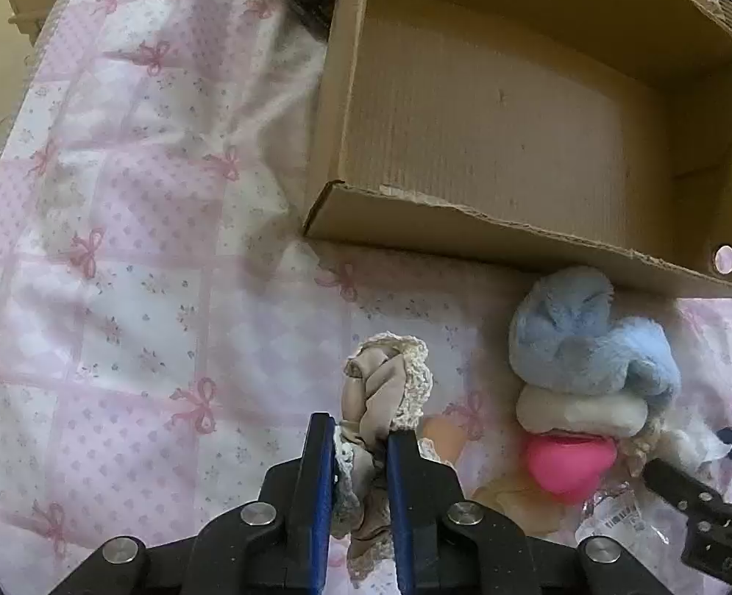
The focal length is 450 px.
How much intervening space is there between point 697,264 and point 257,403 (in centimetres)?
30.9

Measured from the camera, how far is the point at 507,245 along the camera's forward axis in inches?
7.02

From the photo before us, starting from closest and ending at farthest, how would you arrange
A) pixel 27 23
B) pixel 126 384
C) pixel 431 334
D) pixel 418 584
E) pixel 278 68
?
pixel 418 584, pixel 126 384, pixel 431 334, pixel 278 68, pixel 27 23

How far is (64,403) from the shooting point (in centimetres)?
16.3

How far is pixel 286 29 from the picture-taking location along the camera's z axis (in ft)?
0.839

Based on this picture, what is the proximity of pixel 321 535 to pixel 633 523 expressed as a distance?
0.233 metres

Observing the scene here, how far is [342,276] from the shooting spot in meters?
0.213

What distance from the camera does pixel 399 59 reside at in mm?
246

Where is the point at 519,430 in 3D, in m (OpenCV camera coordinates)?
(0.078, 0.068, 0.215)

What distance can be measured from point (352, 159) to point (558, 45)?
19.0cm

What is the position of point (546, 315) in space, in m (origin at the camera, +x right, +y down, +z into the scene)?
(0.085, 0.008, 0.201)

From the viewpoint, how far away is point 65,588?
50mm

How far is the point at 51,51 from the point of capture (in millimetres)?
226

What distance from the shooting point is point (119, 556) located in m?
0.060

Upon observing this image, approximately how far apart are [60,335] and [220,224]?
0.093 m

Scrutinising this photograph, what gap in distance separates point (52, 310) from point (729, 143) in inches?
16.91

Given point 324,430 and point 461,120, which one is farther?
point 461,120

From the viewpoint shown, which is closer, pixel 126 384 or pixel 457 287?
pixel 126 384

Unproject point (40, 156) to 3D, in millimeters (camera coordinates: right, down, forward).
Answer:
(-195, -86, 212)

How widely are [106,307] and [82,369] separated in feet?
0.100

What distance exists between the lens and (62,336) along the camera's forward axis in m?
0.174

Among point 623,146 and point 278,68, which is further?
point 623,146

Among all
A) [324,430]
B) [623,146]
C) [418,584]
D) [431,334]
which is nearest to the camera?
[418,584]
